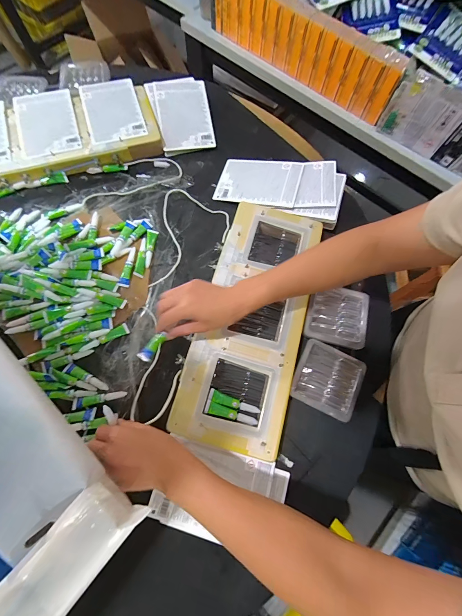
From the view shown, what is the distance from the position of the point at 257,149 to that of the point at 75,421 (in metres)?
0.692

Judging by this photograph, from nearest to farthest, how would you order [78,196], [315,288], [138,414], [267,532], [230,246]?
[267,532] → [315,288] → [138,414] → [230,246] → [78,196]

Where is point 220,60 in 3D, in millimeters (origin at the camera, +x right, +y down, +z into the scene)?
(-28, -698, 758)

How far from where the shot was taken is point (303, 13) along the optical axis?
23.09 inches

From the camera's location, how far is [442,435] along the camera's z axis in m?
0.258

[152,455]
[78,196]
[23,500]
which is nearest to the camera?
[23,500]

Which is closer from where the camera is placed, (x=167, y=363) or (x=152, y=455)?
(x=152, y=455)

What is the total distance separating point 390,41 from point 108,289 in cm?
78.9

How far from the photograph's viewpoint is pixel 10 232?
0.513 m

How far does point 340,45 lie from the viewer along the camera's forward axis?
55.1cm

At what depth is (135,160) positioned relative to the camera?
582mm

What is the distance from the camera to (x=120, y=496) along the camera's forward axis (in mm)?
286

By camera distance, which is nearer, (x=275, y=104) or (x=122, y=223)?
(x=122, y=223)

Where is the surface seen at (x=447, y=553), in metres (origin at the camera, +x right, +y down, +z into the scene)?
(0.406, 0.460, 0.503)

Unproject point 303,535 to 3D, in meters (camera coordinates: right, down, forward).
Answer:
(0.075, 0.235, 0.277)

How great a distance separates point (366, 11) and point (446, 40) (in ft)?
0.589

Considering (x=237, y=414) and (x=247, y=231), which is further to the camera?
(x=247, y=231)

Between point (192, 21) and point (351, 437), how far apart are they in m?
1.096

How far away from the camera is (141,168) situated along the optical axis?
0.579 meters

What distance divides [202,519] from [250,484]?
0.123 metres

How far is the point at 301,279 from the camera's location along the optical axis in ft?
1.236

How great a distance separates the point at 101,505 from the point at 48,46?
2658 millimetres

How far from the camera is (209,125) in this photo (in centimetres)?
60.4
